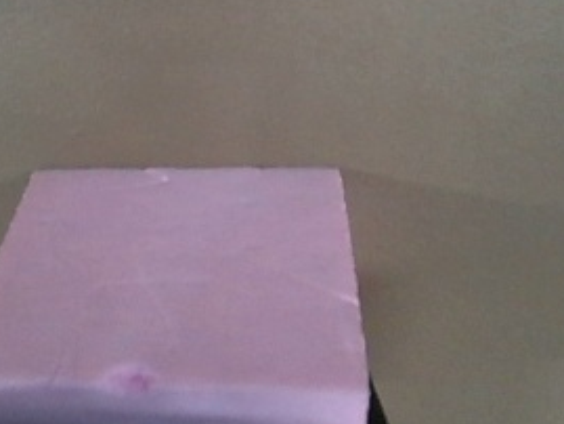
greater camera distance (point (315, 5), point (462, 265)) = Point (462, 265)
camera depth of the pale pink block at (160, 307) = 12.7 centimeters
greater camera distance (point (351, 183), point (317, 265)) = Point (351, 183)
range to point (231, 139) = 15.7 centimeters
